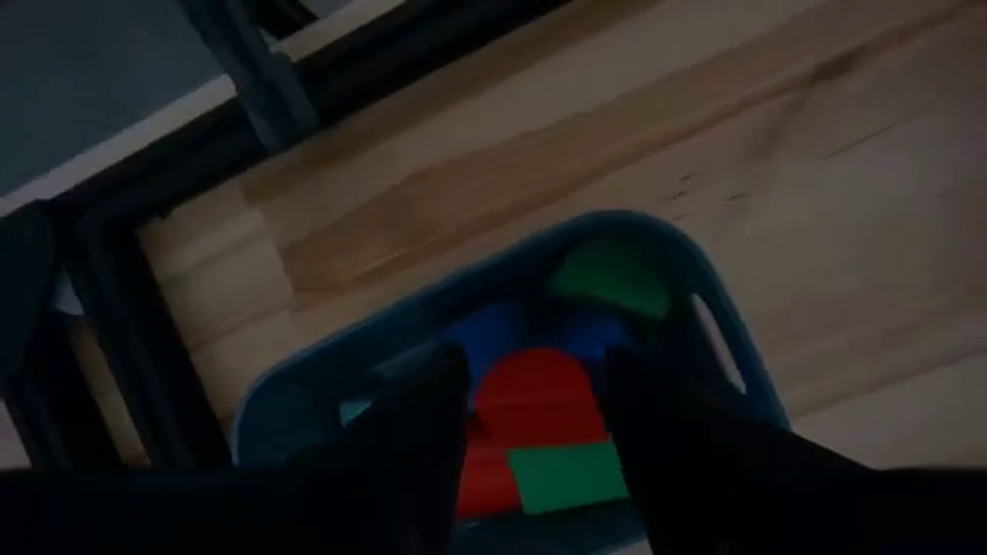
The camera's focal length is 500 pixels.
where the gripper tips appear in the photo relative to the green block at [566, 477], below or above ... above
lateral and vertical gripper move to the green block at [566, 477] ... 1.4 cm to the right, then 6.7 cm down
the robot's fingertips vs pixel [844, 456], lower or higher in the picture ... higher
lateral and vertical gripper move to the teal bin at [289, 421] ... 8.4 cm to the left, then 5.1 cm down
